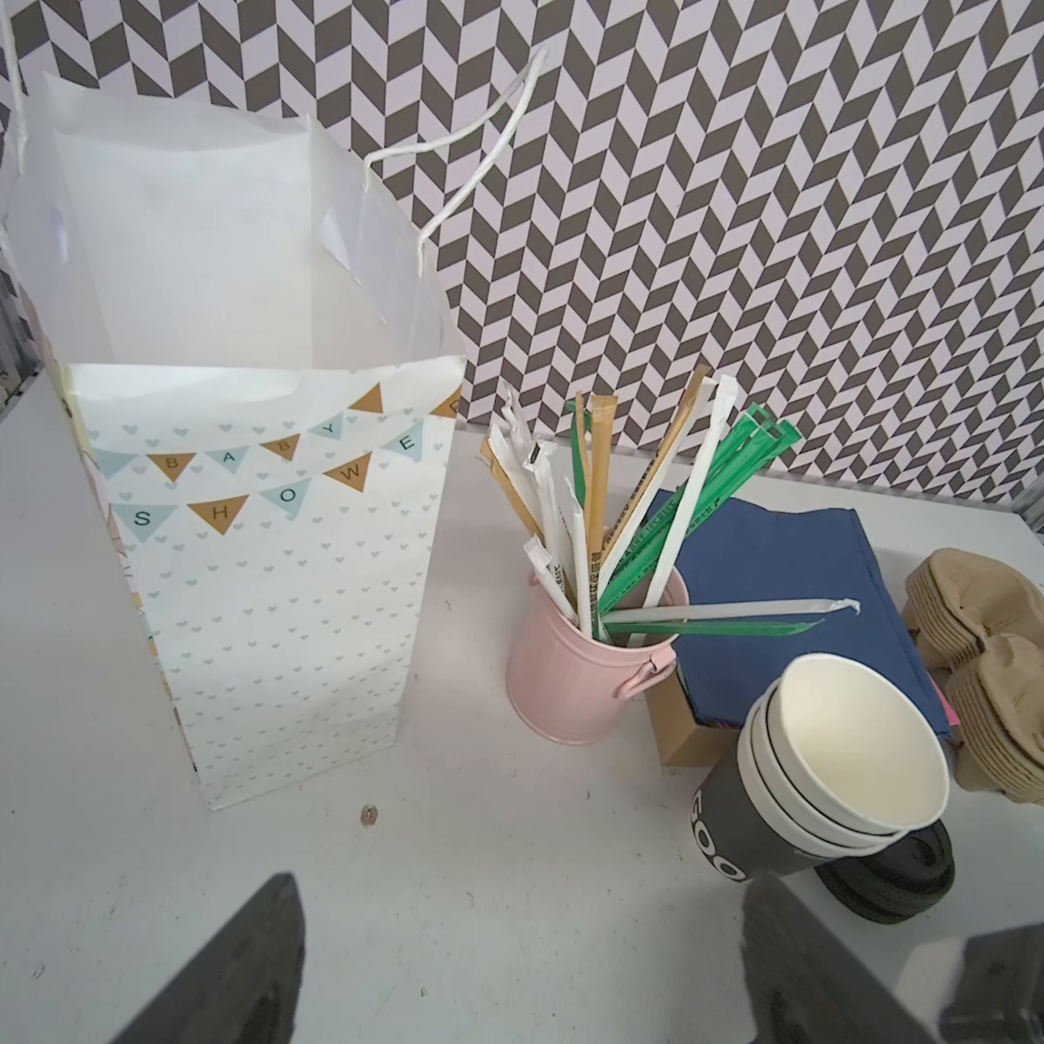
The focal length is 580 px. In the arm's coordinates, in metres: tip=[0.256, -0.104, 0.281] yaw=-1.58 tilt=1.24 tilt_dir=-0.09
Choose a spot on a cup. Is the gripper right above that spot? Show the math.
Cup: pixel (572, 679)
Spot straight below the gripper: below the picture
Offset right in the picture ≈ 0.092 m
Offset up in the picture ≈ 0.170 m
Picture right, in the arm's axes = (cos(yaw), sin(yaw)) = (cos(-1.58), sin(-1.58)) = (-0.009, -1.000)
Picture up, in the arm's axes = (-sin(yaw), cos(yaw)) = (1.000, -0.009)
Move = offset right · picture right + offset up · picture up = 0.092 · (-0.009, -1.000) + 0.170 · (1.000, -0.009) = (0.169, -0.094) m
Target = tip + move = (0.256, -0.104) + (0.169, -0.094) = (0.425, -0.198) m
Length of the move = √(0.169² + (-0.094)²) = 0.193 m
Lined up (within 0.02 m)? 0.193 ≥ 0.02, so no
